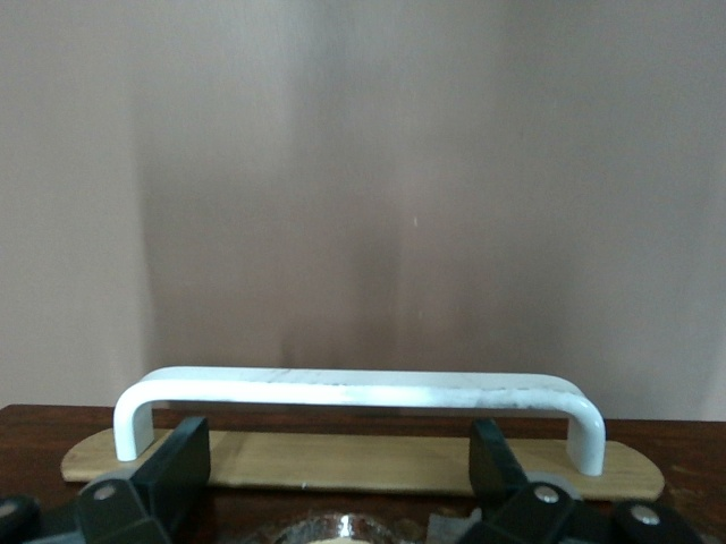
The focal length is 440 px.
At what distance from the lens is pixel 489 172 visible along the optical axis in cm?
26.6

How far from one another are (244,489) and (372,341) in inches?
6.03

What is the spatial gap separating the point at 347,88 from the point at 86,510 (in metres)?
0.234

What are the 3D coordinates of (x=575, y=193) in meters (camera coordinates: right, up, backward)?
(0.127, 0.051, -0.266)

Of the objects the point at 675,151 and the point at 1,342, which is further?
the point at 1,342

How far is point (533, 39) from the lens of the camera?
0.244 metres

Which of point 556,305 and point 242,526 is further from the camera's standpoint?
point 556,305

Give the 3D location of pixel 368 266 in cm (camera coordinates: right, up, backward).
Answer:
(0.1, 0.7, -28.7)

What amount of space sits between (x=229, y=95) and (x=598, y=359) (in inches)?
11.50

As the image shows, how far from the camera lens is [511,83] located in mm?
251

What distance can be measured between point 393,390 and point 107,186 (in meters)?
0.239

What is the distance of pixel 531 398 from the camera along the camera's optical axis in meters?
0.153

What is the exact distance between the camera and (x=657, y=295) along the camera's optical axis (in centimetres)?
28.1

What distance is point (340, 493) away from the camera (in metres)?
0.158

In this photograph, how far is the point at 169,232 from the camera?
0.288m

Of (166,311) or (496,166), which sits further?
(166,311)

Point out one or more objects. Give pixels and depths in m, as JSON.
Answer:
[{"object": "handle", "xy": [357, 388], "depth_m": 0.154}]

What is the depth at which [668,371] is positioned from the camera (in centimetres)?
29.5
